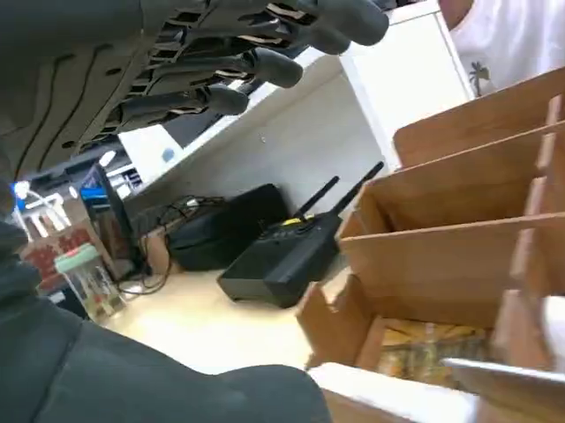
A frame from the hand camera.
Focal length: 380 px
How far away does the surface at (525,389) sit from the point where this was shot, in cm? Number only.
5.9
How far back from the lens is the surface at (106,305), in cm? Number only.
78.6
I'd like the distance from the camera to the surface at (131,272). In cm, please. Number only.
113.7
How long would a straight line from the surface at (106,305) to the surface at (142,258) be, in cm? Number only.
37.5
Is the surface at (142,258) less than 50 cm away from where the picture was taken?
no
